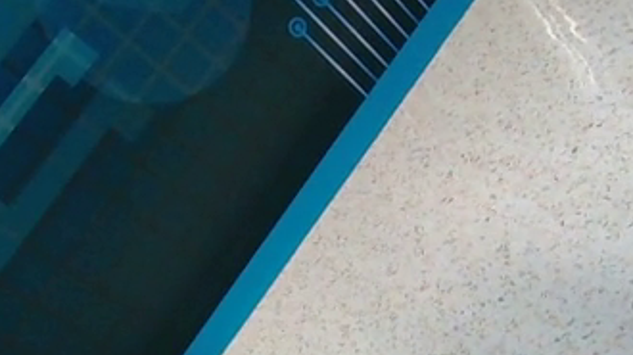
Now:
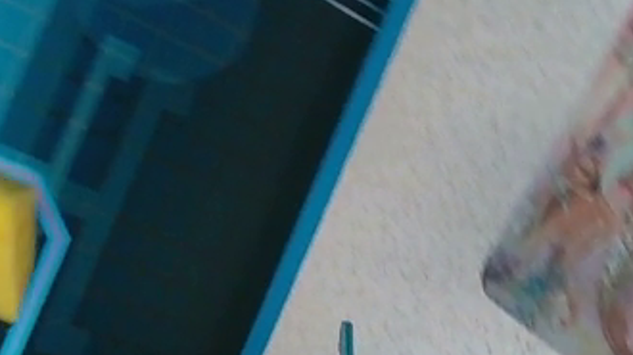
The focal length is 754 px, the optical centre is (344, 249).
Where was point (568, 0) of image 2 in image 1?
[615, 131]
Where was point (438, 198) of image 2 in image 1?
[420, 315]
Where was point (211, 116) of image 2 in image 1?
[163, 147]
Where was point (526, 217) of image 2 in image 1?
out of view
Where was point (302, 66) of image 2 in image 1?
[275, 115]
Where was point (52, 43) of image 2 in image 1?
out of view
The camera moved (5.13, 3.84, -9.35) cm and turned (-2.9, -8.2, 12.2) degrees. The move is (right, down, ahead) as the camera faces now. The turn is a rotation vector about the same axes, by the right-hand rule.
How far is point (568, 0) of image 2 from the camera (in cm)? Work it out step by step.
Match in image 1: (615, 131)
Lens distortion: small
Without the rotation = (615, 131) rotated by (2.9, 8.2, -12.2) degrees = (709, 12)
Parallax in x = 709 - 568 = 141 px
Pixels from centre = 709 - 344 = 365 px
Depth = (focal length · move right - pixels from centre · move ahead) / parallax = (754 · 5.13 - 365 · (-9.35)) / 141 = (3868.02 - (-3412.75)) / 141 = 7280.77 / 141 = 51.6 cm
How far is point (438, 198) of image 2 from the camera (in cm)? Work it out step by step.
Match in image 1: (420, 315)
Lens distortion: small
Without the rotation = (420, 315) rotated by (2.9, 8.2, -12.2) degrees = (539, 249)
Parallax in x = 539 - 438 = 101 px
Pixels from centre = 539 - 344 = 195 px
Depth = (focal length · move right - pixels from centre · move ahead) / parallax = (754 · 5.13 - 195 · (-9.35)) / 101 = (3868.02 - (-1823.25)) / 101 = 5691.27 / 101 = 56.3 cm
